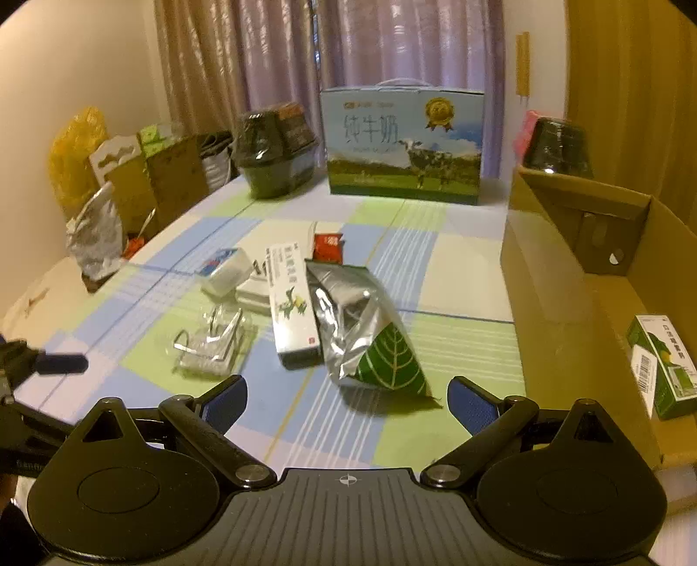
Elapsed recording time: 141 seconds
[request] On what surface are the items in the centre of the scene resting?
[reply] They are resting on a table covered with a checked cloth in blue, green and white.
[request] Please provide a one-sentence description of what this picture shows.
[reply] A black robotic gripper faces a table holding a silver pouch with a green leaf design, a slim white box, a clear plastic item and several other packages, with cardboard boxes on either side.
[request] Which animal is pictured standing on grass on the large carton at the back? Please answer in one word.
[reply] Cow
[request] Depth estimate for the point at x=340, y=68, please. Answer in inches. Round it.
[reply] about 47 inches
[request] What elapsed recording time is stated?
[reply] 141 seconds
